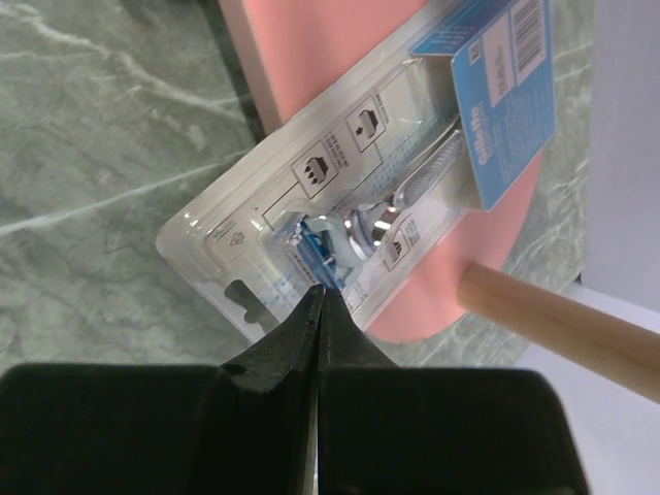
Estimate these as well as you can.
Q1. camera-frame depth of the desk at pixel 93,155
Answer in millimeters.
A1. 128 millimeters.

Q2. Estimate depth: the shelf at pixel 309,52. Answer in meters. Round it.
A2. 0.13 meters.

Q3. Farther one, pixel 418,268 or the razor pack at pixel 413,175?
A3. Pixel 418,268.

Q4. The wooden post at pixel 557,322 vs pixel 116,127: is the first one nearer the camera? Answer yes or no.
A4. No.

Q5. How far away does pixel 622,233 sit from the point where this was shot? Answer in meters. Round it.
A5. 0.44 meters.

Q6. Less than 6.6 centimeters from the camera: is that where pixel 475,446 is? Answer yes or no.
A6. Yes.

